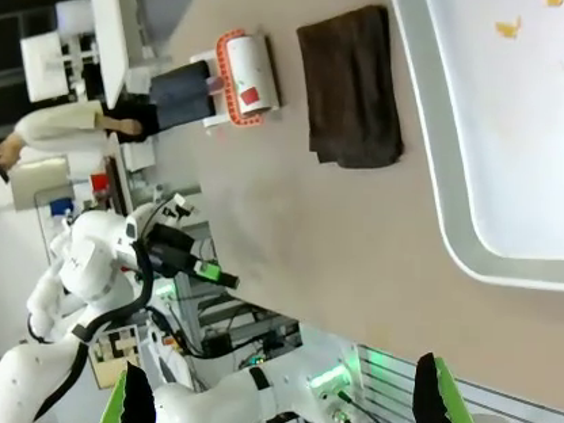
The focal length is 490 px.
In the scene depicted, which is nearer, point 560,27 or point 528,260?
point 560,27

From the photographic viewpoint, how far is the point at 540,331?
1.184ft

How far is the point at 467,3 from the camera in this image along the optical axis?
0.35 meters

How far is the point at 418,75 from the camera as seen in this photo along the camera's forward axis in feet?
1.30

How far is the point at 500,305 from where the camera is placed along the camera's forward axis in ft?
1.31

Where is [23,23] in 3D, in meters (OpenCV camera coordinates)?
(-3.380, -2.513, 5.627)

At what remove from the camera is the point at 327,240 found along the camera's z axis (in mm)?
655

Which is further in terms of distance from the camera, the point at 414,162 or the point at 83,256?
the point at 83,256

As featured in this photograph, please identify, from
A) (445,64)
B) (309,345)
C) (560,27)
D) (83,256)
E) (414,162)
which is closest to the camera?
(560,27)

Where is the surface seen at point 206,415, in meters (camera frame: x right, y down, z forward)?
(-0.130, 0.357, 0.814)

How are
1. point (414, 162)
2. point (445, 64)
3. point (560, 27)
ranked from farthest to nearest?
point (414, 162), point (445, 64), point (560, 27)

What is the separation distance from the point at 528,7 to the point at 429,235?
0.24 meters

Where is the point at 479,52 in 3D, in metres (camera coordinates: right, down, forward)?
(0.156, -0.126, 0.359)

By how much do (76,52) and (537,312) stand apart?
5.39m

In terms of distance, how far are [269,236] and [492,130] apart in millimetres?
513

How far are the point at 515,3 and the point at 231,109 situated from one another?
439mm

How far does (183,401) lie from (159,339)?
2060 millimetres

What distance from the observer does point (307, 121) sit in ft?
2.07

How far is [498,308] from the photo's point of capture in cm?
40.3

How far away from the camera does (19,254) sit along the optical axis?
5.40 metres

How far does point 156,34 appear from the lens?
13.628 feet

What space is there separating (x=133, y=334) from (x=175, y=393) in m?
2.48
